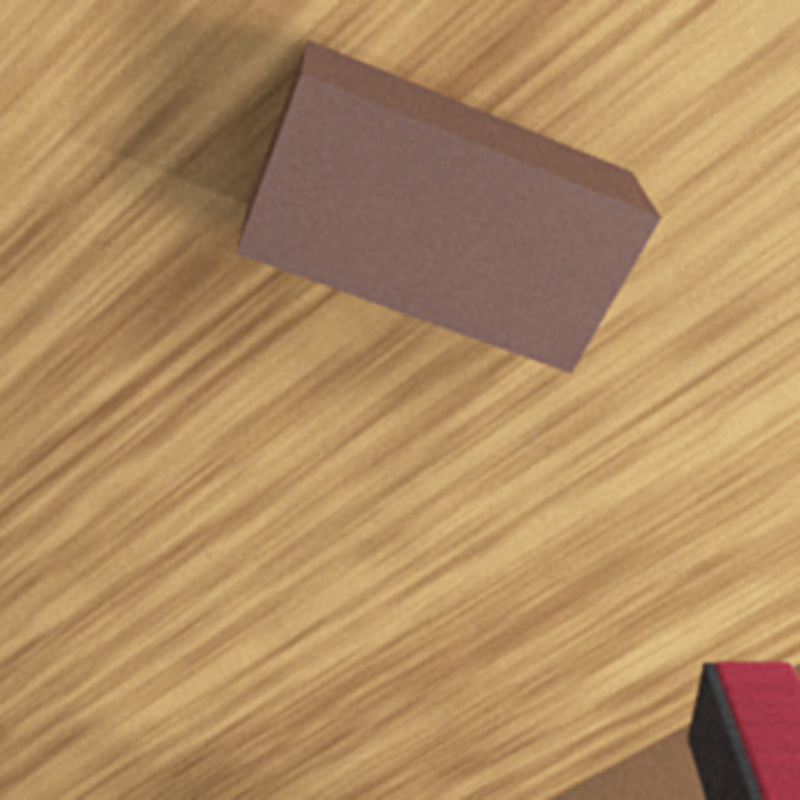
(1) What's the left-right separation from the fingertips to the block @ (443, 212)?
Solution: Right: 0.8 inches.
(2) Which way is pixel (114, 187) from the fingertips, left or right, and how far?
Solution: Left: 2.0 inches.
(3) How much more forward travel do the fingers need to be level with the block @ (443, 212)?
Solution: Roughly 4.7 inches.
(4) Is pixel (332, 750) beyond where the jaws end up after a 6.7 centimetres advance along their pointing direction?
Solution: Yes.
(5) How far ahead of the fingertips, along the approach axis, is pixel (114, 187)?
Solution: Roughly 5.6 inches.
